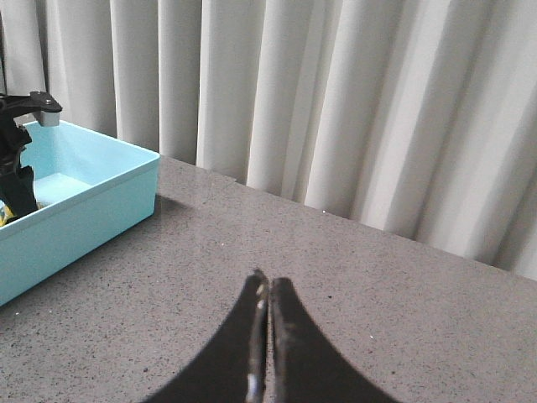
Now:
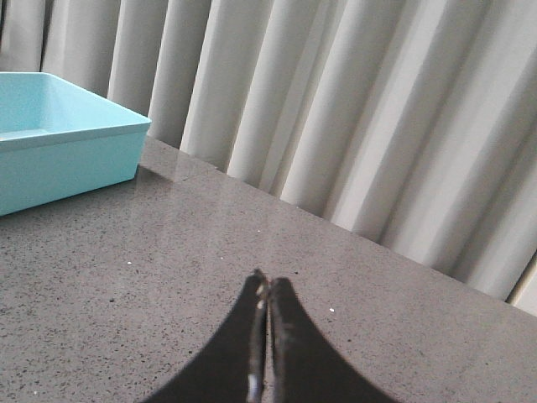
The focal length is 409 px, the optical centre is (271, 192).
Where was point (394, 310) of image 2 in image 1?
[438, 323]
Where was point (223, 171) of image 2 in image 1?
[243, 182]
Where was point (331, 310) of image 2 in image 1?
[371, 337]
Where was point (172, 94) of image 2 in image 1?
[178, 111]
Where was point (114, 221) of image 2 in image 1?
[139, 270]
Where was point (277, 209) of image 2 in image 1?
[302, 219]
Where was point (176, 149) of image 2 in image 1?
[192, 165]
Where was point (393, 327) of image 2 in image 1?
[438, 346]
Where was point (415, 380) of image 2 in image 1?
out of view
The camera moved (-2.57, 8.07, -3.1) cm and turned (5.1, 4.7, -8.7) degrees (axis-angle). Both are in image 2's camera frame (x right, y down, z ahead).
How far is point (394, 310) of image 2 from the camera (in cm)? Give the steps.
Same point in image 1: (438, 323)
Lens distortion: small
Without the rotation = (438, 323) rotated by (-5.1, -4.7, 8.7) degrees = (381, 382)
Disparity in y = 382 − 310 = 72 px
Pixels from centre = 382 − 192 = 190 px
Depth = (focal length × move down − pixels from centre × move ahead) ÷ disparity = (409 × 8.07 − 190 × (-3.1)) ÷ 72 = (3300.63 − (-589)) ÷ 72 = 3889.63 ÷ 72 = 54.0 cm
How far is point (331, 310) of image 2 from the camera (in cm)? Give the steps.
Same point in image 1: (371, 337)
Lens distortion: small
Without the rotation = (371, 337) rotated by (-5.1, -4.7, 8.7) degrees = (313, 388)
Disparity in y = 388 − 310 = 78 px
Pixels from centre = 388 − 192 = 196 px
Depth = (focal length × move down − pixels from centre × move ahead) ÷ disparity = (409 × 8.07 − 196 × (-3.1)) ÷ 78 = (3300.63 − (-607.6)) ÷ 78 = 3908.23 ÷ 78 = 50.1 cm
